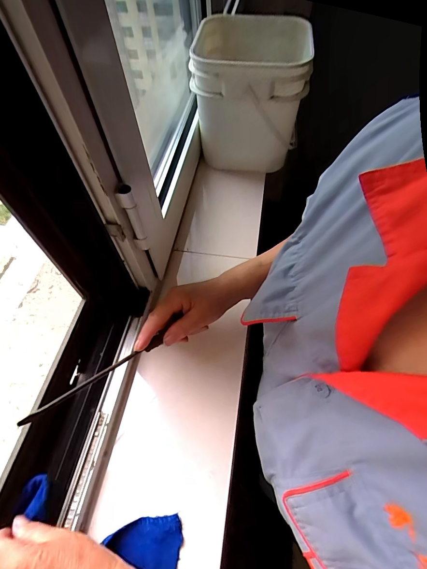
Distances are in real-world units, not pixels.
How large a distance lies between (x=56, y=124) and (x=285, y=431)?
34.0 cm

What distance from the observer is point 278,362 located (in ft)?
1.024

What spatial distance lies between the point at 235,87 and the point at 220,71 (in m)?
0.032

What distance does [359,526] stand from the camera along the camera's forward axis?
0.646ft

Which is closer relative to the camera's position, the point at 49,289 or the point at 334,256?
the point at 334,256

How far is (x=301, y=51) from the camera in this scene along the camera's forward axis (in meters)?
0.639

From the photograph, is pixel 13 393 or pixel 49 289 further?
pixel 49 289

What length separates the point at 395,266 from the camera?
0.192 metres

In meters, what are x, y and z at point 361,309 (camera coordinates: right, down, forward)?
(0.100, 0.017, 0.206)

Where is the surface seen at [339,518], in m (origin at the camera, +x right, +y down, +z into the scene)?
(0.083, 0.153, 0.200)

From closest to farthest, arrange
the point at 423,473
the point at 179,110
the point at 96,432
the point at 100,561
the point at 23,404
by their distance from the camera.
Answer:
the point at 423,473 < the point at 100,561 < the point at 96,432 < the point at 23,404 < the point at 179,110

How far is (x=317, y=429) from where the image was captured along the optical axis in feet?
0.828

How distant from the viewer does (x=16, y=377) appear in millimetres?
439

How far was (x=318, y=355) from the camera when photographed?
0.837 ft

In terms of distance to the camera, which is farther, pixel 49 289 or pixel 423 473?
pixel 49 289

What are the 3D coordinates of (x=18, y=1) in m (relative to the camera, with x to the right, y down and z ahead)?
(-0.119, -0.172, 0.185)

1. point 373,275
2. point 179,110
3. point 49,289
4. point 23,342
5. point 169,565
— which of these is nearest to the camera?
point 373,275

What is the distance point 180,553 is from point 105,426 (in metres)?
0.153

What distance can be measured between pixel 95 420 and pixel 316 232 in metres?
0.333

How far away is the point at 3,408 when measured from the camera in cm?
41.6

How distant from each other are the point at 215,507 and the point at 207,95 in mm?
590

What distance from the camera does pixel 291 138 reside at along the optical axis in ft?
1.990
